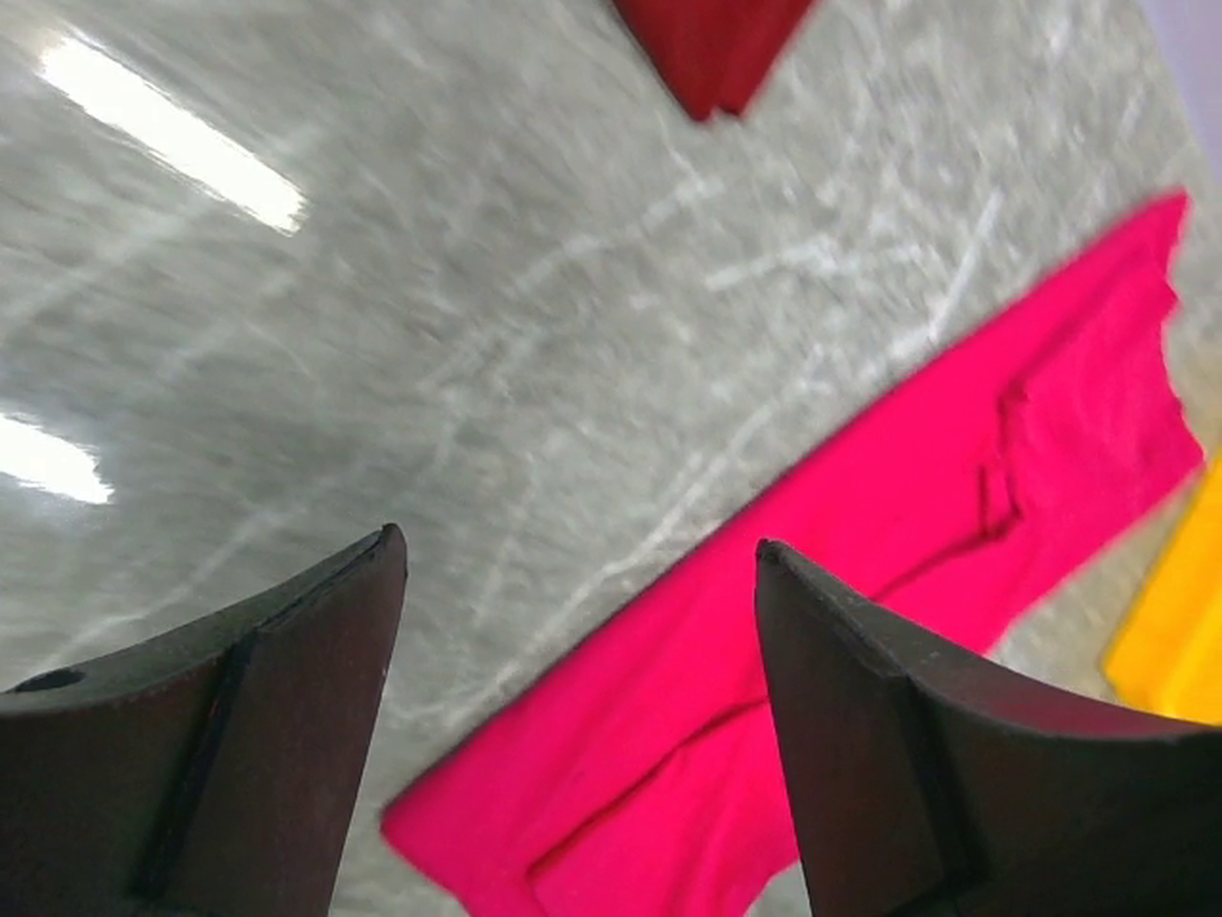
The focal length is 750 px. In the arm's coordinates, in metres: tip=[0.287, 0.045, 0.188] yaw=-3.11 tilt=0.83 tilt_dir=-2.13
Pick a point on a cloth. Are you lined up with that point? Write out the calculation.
Cloth: pixel (715, 48)
Where the gripper would land if it went straight down: (366, 419)
Error right in the image: about 0.150 m
Error up in the image: about 0.153 m
Image right, in the arm's axes = (cos(yaw), sin(yaw)) = (cos(-3.11), sin(-3.11)) = (-1.000, -0.032)
Image up, in the arm's axes = (-sin(yaw), cos(yaw)) = (0.032, -1.000)
Move = error right * image right + error up * image up = 0.150 * (-1.000, -0.032) + 0.153 * (0.032, -1.000) = (-0.145, -0.158) m
Goal = tip + move = (0.287, 0.045) + (-0.145, -0.158) = (0.142, -0.113) m
Length of the move = sqrt((-0.145)^2 + (-0.158)^2) = 0.214 m
Lined up (within 0.02 m)? 0.214 >= 0.02, so no
